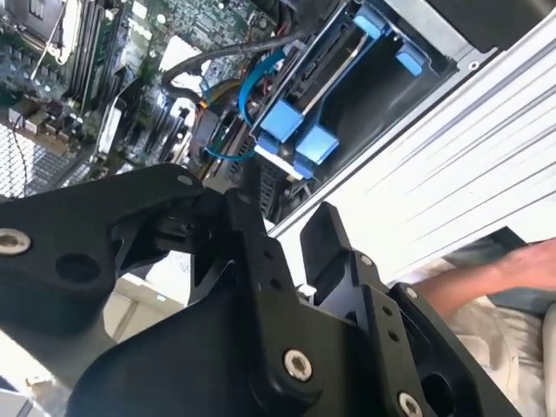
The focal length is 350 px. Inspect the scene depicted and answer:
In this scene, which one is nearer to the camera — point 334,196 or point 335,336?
point 335,336

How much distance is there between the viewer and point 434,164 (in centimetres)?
41.0

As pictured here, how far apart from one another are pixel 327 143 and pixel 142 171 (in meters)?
0.167

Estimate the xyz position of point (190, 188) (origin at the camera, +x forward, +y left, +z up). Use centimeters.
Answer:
(10.4, 2.6, 0.6)

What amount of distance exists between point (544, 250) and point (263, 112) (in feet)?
2.030

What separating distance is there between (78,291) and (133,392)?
0.020 m

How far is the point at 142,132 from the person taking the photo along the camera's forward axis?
452 millimetres

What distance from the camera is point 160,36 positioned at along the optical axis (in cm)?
35.9

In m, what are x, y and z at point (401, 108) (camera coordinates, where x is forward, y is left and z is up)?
(0.226, -0.083, 0.065)

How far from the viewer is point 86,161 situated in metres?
0.460

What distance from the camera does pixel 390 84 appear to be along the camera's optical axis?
258mm

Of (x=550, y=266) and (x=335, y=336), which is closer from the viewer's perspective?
(x=335, y=336)

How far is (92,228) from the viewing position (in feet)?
0.241

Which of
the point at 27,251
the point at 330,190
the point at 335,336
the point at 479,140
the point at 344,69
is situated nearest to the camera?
the point at 27,251

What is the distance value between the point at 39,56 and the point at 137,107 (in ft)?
0.415

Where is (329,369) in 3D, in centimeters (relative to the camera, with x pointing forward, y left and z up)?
(7.5, -1.2, -3.6)

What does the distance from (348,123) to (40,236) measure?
9.69 inches

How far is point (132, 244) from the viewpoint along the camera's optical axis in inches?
3.65

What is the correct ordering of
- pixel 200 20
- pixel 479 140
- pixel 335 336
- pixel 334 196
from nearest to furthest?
pixel 335 336
pixel 200 20
pixel 479 140
pixel 334 196

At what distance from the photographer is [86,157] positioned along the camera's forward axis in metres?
0.466

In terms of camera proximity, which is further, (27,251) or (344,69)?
(344,69)

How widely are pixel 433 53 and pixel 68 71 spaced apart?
0.411m

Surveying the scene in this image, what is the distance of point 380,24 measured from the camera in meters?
0.183
